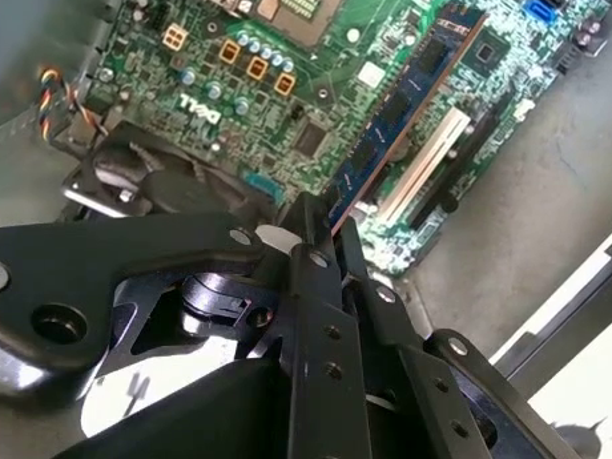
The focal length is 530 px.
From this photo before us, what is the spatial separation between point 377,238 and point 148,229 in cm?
28.4

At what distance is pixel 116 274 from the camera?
8.4cm

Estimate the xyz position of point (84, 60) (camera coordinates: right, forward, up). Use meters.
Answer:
(-0.131, 0.310, 0.100)

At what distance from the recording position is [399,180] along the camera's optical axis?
0.348 meters

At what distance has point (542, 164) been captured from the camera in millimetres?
305

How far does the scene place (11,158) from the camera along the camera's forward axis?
0.794 feet

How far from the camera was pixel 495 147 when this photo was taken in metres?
0.345

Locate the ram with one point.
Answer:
(406,96)

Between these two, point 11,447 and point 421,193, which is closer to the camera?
point 11,447

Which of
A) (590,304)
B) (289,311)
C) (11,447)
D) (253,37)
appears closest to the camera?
(11,447)

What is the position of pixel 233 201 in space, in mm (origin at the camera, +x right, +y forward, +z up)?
(-37, 269, 14)

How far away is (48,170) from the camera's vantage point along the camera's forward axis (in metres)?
0.257

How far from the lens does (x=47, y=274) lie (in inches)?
2.98

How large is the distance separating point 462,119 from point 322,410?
0.282 meters

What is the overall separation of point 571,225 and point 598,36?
0.408 feet

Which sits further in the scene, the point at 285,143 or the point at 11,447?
the point at 285,143

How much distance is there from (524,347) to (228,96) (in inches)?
8.53

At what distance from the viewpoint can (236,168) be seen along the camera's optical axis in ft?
1.134
